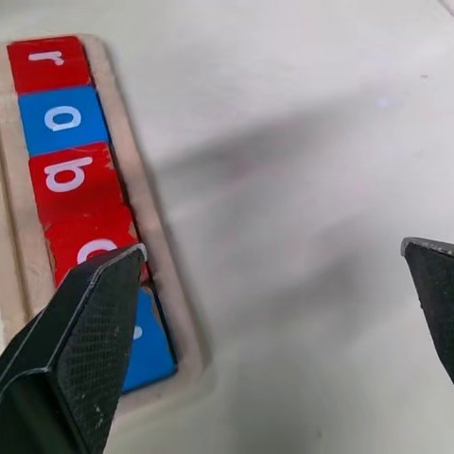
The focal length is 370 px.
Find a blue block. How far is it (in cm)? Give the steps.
Pixel: (61, 118)
Edges: (23, 126), (100, 110)
Span in pixels = sqrt((100 - 23)^2 + (126 - 110)^2) = 79 px
Actual span: about 3.1 cm
Depth = focal length * actual span / span in pixels = 370 * 3.1 / 79 = 14.5 cm
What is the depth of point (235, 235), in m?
0.157
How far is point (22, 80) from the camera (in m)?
0.157
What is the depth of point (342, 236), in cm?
16.4
